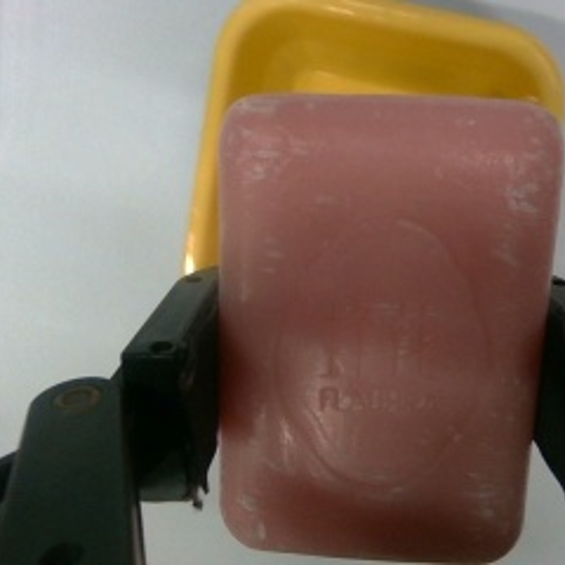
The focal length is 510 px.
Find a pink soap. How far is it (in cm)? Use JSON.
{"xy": [391, 191], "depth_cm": 6.5}
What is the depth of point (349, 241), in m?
0.067
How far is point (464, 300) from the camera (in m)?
0.068
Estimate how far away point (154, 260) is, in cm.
19.3
